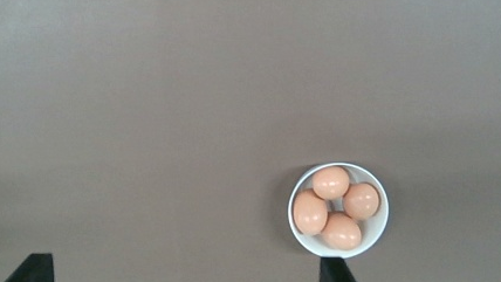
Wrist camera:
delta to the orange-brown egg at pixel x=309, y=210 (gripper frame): 12.0cm to the right / 11.2cm down / 36.1cm forward
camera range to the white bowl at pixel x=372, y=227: 54.3cm
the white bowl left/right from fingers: 19.7cm to the right
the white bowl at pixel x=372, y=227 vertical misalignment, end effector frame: 13.5cm down
